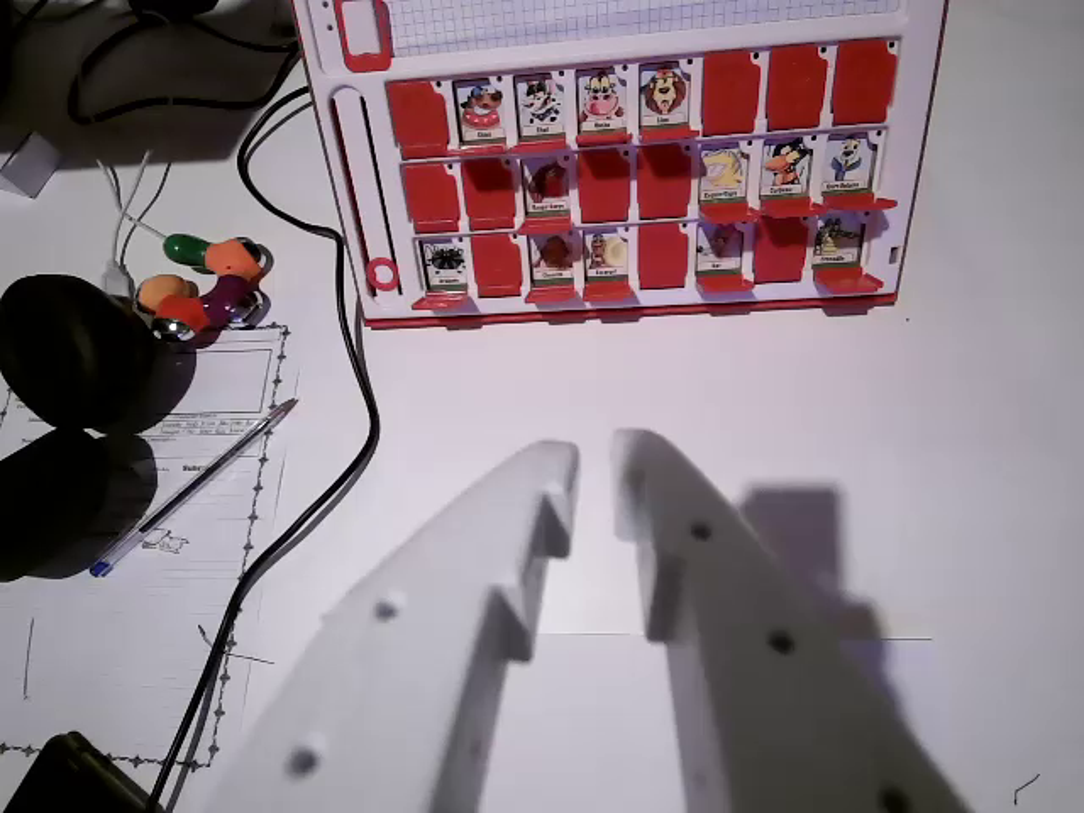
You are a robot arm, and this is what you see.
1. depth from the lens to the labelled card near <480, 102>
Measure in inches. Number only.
11.7
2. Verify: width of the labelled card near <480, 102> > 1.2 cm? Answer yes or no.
yes
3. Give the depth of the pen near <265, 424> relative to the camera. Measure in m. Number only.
0.348
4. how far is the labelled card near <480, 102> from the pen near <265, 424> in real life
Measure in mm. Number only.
219
